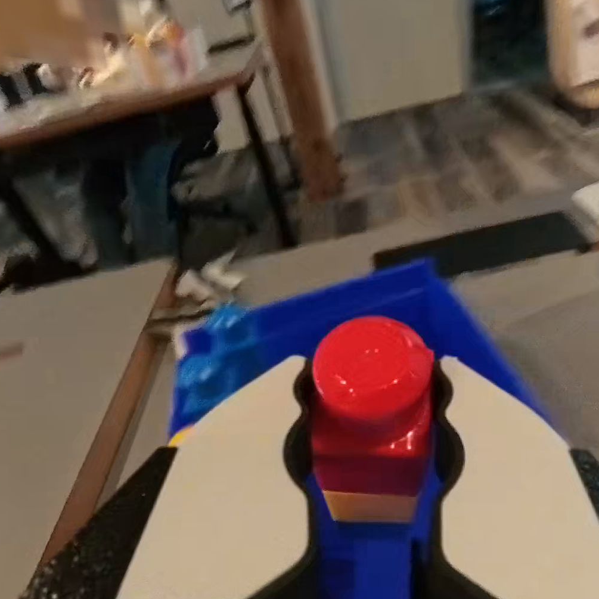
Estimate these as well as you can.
which farther the point at (89, 124) vs the point at (284, 400)	the point at (89, 124)
farther object (the point at (300, 564) | the point at (446, 0))	the point at (446, 0)
the point at (0, 291) distance to camera	2.65 m
